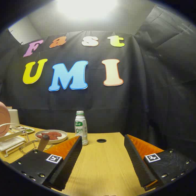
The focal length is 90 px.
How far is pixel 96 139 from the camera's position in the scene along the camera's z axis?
0.419 meters

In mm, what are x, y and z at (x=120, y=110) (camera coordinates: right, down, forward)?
(165, 102, 639)

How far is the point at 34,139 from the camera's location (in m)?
0.341

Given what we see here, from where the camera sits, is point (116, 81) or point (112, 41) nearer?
point (116, 81)

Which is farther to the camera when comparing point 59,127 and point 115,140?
point 59,127

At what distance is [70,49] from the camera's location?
0.754 m

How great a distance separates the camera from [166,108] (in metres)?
0.431

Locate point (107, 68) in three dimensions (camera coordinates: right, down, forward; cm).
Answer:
(7.9, -27.8, 70.5)

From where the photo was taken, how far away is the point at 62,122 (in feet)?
2.090

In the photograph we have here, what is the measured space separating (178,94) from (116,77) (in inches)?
19.21

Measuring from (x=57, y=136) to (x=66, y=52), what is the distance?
846mm

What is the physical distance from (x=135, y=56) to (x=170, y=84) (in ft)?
1.500

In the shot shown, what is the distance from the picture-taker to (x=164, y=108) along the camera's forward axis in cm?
44.7

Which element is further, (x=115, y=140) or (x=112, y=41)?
(x=112, y=41)

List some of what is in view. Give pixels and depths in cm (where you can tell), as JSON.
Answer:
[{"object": "wooden table", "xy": [101, 166], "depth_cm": 18.1}, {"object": "white dish rack", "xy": [6, 139]}, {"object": "wire basket", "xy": [29, 147]}, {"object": "brown spoon handle", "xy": [43, 141]}, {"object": "green label", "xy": [81, 127], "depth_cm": 36.1}]

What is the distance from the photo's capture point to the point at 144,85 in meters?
0.619

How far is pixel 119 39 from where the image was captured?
80.0cm

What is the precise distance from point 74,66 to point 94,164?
778 mm
